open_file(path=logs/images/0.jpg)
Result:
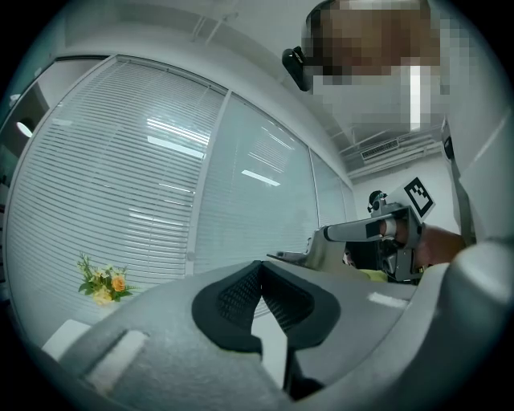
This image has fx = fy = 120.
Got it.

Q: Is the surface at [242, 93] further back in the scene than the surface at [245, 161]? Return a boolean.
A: True
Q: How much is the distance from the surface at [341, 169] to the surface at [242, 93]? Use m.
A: In the real scene, the surface at [341, 169] and the surface at [242, 93] are separated by 2.405 meters, point to point.
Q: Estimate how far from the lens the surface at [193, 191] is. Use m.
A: Along the camera's viewing axis, the surface at [193, 191] is 0.525 meters out.
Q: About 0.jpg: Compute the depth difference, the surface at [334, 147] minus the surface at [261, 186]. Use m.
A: Behind the surface at [261, 186], at a greater camera distance, sits the surface at [334, 147], by 1.570 meters.
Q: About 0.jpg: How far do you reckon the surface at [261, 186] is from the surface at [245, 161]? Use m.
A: Taking depth into account, the surface at [261, 186] and the surface at [245, 161] are 0.194 meters apart.
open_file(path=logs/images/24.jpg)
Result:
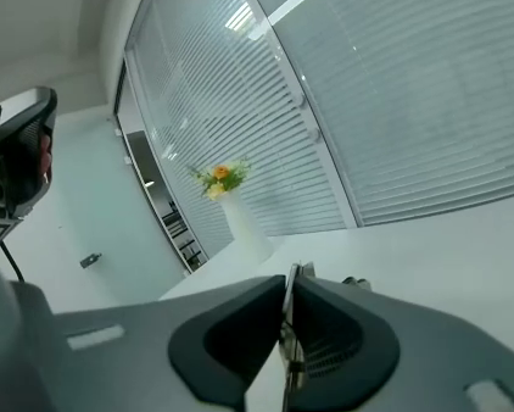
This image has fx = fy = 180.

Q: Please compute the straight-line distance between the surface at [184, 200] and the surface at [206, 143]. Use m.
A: Measured point to point, the surface at [184, 200] and the surface at [206, 143] are 0.514 meters apart.
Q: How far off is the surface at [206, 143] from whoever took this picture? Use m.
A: The z-distance from the camera to the surface at [206, 143] is 0.790 meters.
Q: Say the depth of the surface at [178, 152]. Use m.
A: Relative to the camera, the surface at [178, 152] sits at a depth of 0.985 meters.
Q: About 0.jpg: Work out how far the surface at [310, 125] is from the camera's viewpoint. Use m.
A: Relative to the camera, the surface at [310, 125] sits at a depth of 1.681 meters.
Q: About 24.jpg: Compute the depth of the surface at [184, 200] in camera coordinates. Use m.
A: The distance between the camera and the surface at [184, 200] comes out to 1.175 meters.
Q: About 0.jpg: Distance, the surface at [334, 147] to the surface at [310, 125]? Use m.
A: The surface at [334, 147] and the surface at [310, 125] sit about 1.106 meters from each other.
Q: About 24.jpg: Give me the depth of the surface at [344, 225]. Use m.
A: The z-distance from the camera to the surface at [344, 225] is 0.497 meters.
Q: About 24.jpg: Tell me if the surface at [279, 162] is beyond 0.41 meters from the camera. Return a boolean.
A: True
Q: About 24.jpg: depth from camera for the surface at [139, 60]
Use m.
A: Measured from the camera, the surface at [139, 60] is 0.956 meters away.
